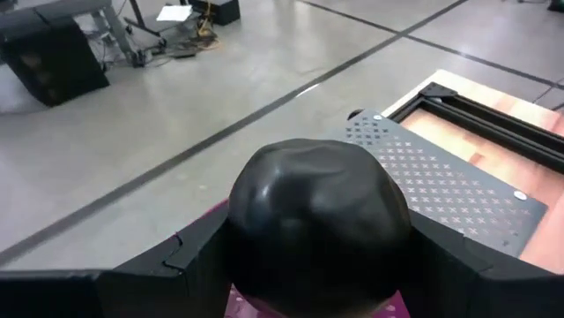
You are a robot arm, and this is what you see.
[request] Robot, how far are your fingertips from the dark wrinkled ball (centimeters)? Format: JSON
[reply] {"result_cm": 3.8}
